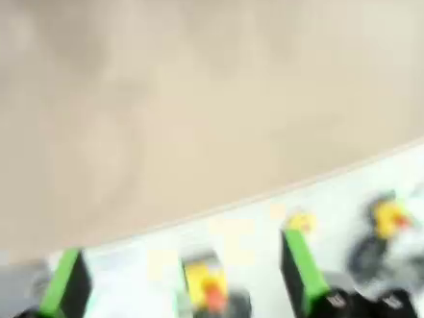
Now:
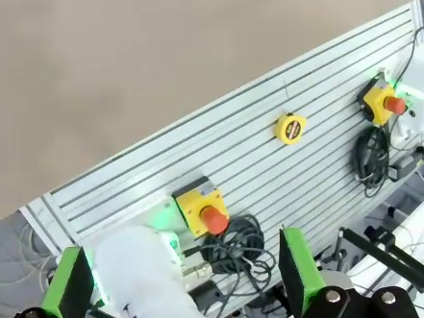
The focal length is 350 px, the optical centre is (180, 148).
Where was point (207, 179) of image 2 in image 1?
[215, 252]
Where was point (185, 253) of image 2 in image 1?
[179, 311]
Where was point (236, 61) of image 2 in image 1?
[271, 172]
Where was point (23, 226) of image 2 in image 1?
hidden
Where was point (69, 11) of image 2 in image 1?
[142, 102]
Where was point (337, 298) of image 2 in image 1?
on the gripper
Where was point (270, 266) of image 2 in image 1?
out of view
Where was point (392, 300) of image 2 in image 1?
on the gripper
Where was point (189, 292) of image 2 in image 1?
out of view
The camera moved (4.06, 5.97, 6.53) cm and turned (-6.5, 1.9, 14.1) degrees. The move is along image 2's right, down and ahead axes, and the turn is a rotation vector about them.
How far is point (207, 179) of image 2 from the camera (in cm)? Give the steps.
Match in image 1: (215, 252)
Lens distortion: too large to triangulate
Estimated depth: about 64.4 cm
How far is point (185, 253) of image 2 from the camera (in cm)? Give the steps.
Match in image 1: (179, 311)
Lens distortion: too large to triangulate
Estimated depth: about 64.7 cm
